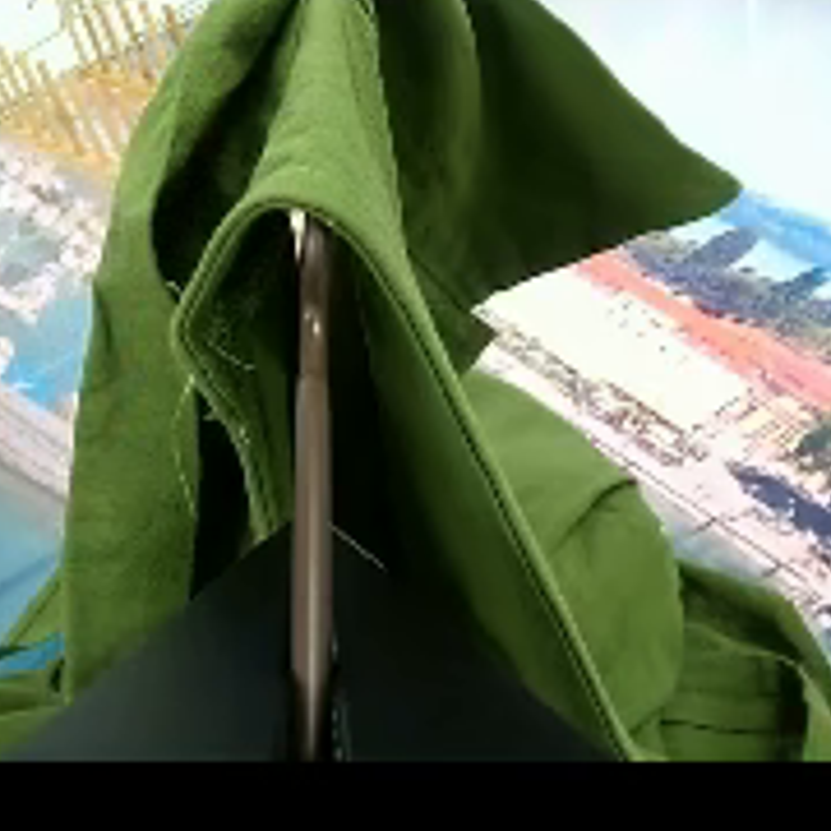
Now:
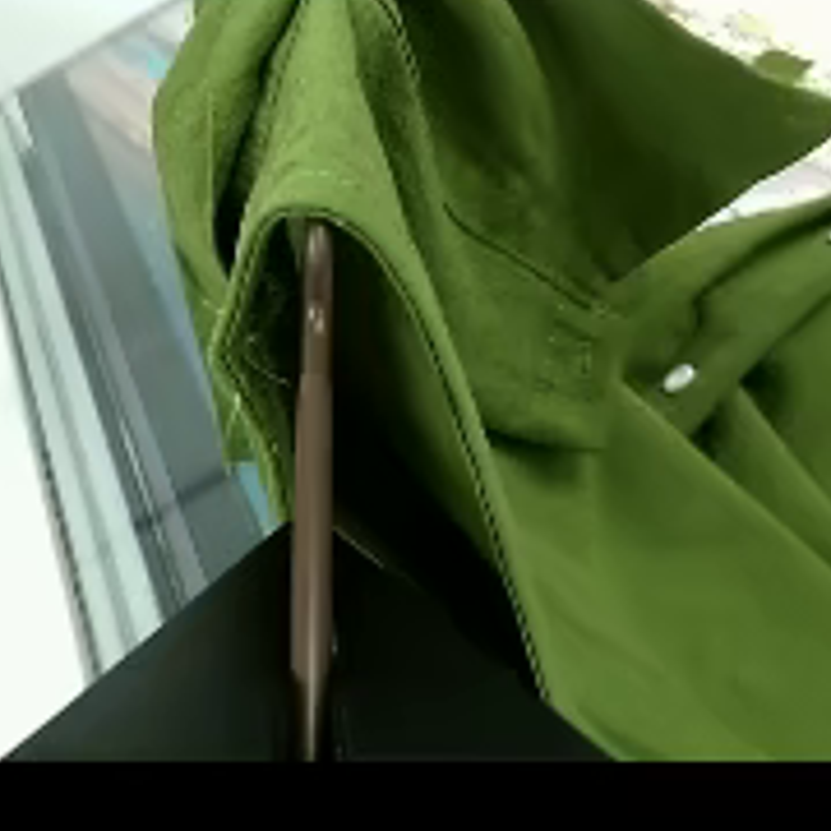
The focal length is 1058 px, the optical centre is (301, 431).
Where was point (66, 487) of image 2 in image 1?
out of view
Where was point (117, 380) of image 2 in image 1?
out of view
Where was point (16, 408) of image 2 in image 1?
out of view
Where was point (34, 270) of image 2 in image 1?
out of view
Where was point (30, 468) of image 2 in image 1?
out of view
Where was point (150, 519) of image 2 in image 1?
out of view
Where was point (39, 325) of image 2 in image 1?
out of view
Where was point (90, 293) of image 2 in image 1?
out of view
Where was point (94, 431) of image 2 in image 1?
out of view
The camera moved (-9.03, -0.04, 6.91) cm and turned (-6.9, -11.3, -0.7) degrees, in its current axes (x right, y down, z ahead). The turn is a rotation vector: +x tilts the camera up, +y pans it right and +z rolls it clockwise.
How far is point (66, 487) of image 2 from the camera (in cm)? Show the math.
Same point in image 1: out of view, so can't triangulate
Depth: about 62.1 cm
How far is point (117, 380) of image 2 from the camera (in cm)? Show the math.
Same point in image 1: out of view, so can't triangulate
Depth: about 67.1 cm
